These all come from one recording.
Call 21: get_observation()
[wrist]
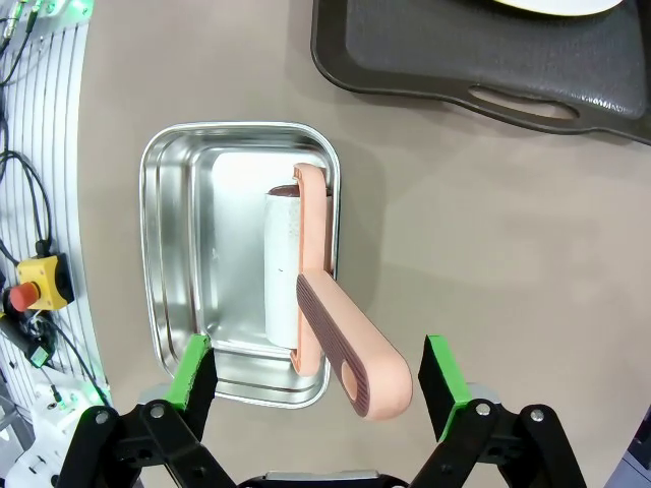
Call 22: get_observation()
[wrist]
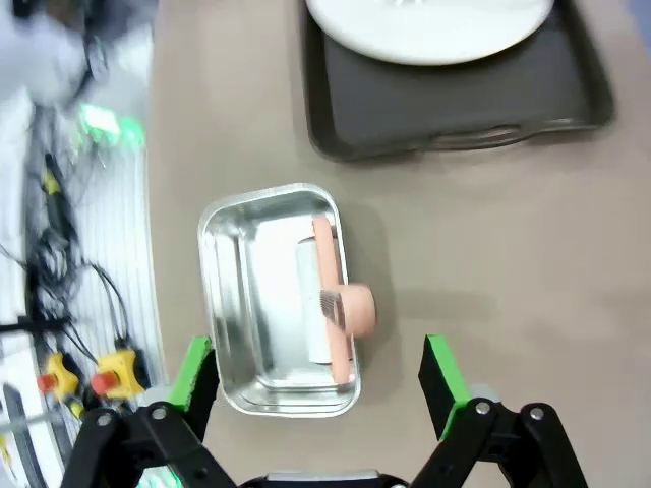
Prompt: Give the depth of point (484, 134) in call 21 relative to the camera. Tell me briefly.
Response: It's roughly 23.3 cm from the lens.

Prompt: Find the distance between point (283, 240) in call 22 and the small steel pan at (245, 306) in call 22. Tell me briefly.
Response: Straight line: 7.5 cm.

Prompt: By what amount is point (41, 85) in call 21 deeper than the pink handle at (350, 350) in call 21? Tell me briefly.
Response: 28.8 cm more distance.

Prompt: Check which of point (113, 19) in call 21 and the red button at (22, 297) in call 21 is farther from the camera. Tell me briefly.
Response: The farther one is the red button at (22, 297) in call 21.

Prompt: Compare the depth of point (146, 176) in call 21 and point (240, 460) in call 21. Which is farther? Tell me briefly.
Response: Point (240, 460) in call 21 is deeper.

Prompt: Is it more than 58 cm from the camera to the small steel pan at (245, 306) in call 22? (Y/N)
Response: N

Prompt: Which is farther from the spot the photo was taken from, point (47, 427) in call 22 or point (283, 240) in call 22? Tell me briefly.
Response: Point (47, 427) in call 22 is farther.

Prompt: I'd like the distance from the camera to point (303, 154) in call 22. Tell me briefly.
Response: The camera is 34.9 cm from point (303, 154) in call 22.

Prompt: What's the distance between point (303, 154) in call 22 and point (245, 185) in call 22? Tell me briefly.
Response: It comes to 6.9 cm.

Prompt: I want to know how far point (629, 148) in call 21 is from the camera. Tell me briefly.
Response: 21.5 cm, roughly.

